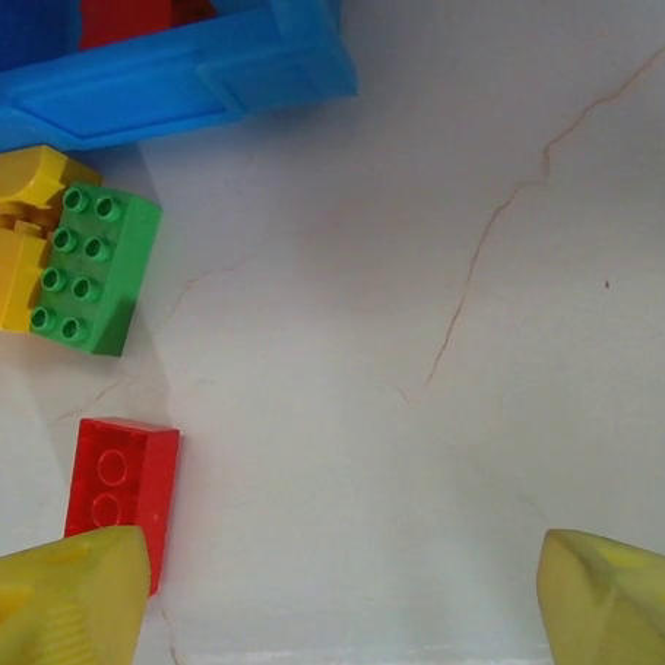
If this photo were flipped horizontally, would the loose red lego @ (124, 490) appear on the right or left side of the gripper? right
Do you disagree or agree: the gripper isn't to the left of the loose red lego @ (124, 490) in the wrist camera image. agree
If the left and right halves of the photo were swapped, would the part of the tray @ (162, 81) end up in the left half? no
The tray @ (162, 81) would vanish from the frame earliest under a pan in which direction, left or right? right
